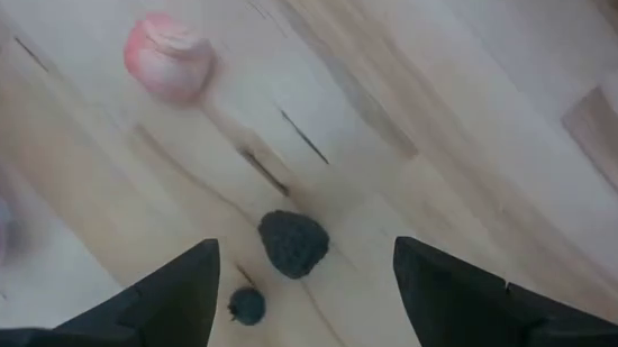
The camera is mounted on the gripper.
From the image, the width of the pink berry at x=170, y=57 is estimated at 3 cm.
